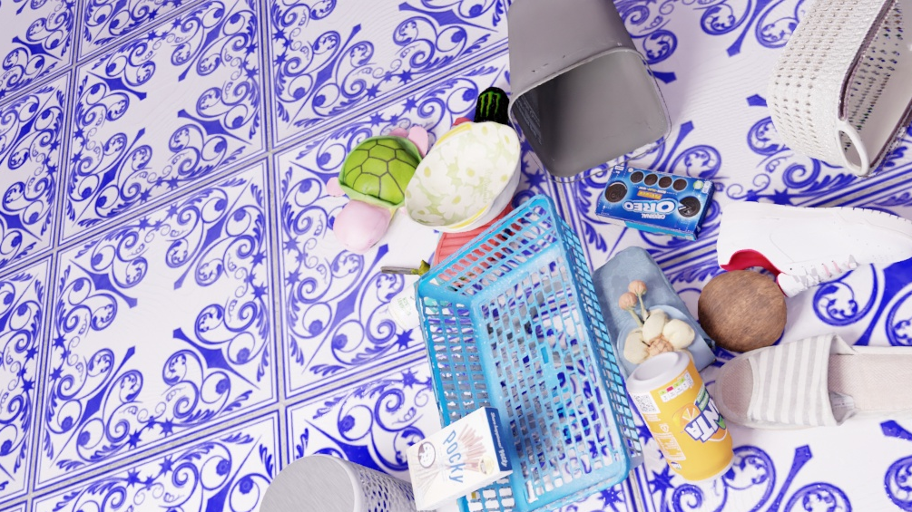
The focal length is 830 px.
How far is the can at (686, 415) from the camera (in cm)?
94.8
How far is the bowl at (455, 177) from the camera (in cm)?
117.4
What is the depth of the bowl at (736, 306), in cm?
101.0
